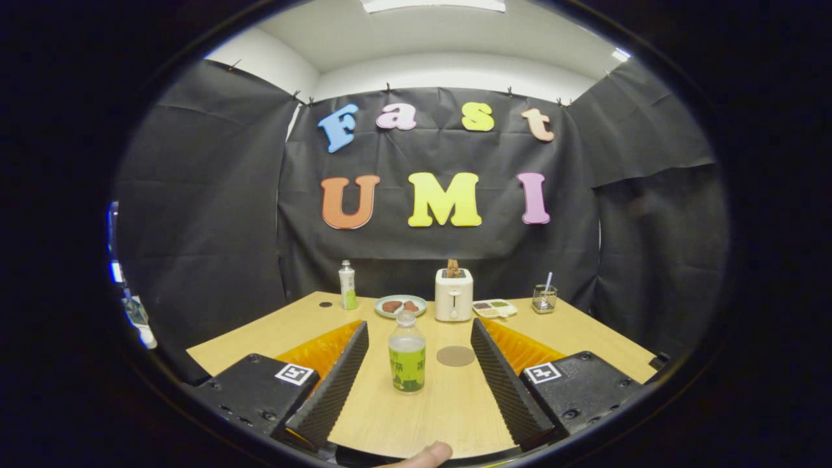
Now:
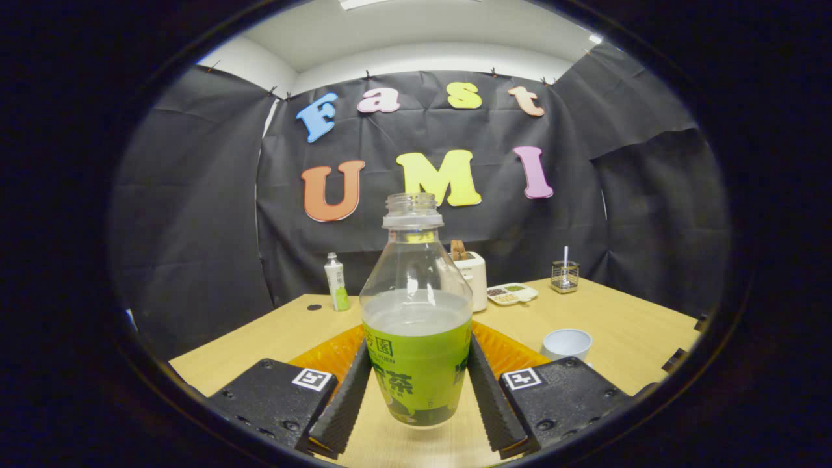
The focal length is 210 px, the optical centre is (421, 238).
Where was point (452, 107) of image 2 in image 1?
[465, 129]
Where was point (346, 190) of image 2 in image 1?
[361, 202]
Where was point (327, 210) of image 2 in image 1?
[343, 219]
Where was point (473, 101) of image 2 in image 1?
[486, 123]
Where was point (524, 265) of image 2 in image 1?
[514, 283]
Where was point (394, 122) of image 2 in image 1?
[409, 140]
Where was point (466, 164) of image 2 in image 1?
[471, 187]
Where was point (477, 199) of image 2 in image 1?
[478, 221]
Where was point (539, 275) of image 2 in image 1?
[524, 294]
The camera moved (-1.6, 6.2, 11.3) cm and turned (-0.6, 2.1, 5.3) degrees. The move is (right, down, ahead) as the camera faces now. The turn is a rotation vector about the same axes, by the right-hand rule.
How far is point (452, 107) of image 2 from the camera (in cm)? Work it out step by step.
Match in image 1: (465, 129)
Lens distortion: too large to triangulate
Depth by eye ~ 88.2 cm
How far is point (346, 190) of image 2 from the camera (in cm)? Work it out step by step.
Match in image 1: (361, 202)
Lens distortion: too large to triangulate
Depth by eye ~ 85.8 cm
